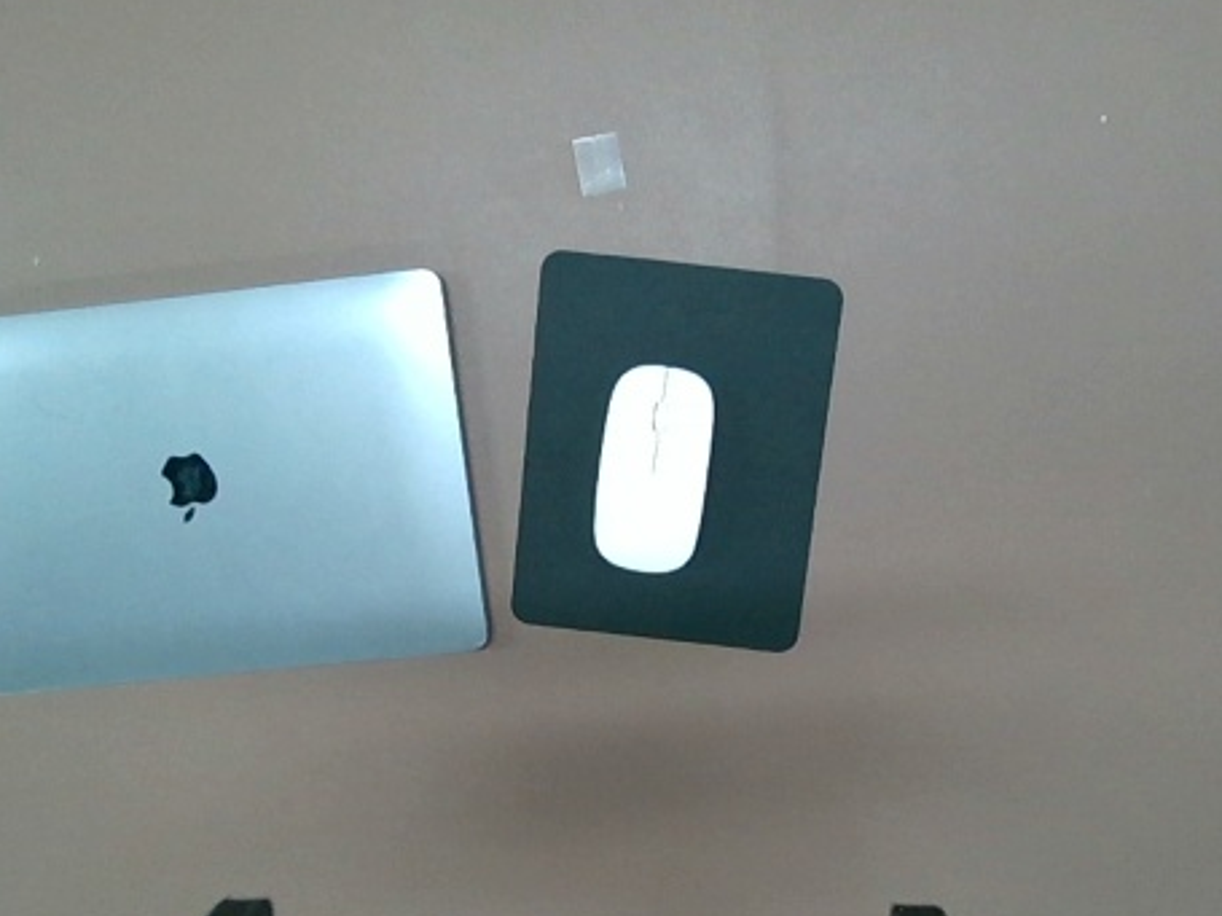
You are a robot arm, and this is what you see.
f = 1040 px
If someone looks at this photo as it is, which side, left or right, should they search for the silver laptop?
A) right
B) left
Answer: B
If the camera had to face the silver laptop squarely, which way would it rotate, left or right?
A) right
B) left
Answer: B
